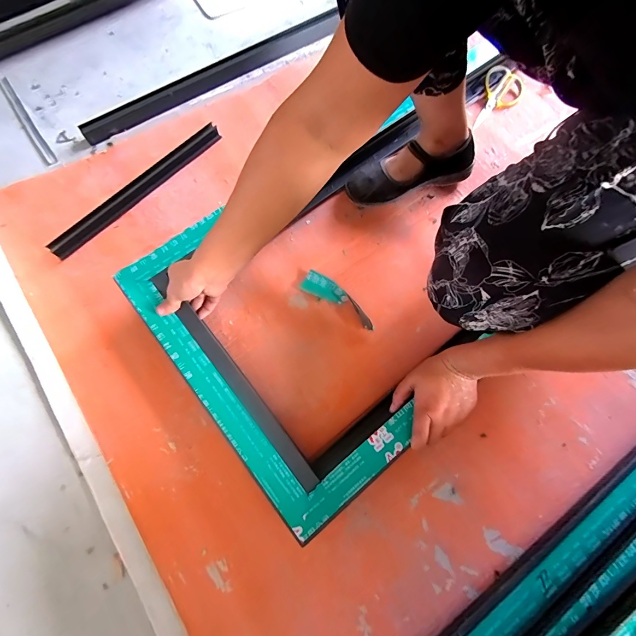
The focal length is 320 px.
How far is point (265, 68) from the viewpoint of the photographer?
753 millimetres

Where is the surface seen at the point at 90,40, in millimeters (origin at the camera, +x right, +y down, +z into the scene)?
(-550, -670, 784)

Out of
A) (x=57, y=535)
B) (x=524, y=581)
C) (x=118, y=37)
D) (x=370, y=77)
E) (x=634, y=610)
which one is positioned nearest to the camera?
(x=370, y=77)

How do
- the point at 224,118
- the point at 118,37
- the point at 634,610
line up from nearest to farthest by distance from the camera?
1. the point at 634,610
2. the point at 224,118
3. the point at 118,37

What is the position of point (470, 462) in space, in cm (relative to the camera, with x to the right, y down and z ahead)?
(23.7, 22.5, 50.5)

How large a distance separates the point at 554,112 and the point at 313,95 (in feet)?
2.431

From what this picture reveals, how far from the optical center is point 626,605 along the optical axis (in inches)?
12.48

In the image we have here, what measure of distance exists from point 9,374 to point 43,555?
28.9cm

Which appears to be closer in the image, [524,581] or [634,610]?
[634,610]

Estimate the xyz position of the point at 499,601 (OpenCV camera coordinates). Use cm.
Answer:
(22.7, 35.5, 40.6)

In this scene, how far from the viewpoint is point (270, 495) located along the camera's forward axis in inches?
17.15

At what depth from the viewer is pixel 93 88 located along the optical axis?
0.733 meters

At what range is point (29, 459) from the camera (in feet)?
1.666

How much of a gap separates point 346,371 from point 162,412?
30.7 cm

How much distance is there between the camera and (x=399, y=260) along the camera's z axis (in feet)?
1.985

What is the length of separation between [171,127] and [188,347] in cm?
50.0

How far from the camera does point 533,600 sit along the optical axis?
0.406 meters

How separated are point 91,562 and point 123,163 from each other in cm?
69.1

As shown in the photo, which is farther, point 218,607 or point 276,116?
point 218,607

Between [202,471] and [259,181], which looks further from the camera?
[202,471]

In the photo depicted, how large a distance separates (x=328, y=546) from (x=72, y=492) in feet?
1.307

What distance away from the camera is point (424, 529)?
47.7 centimetres

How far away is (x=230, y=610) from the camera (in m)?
0.449
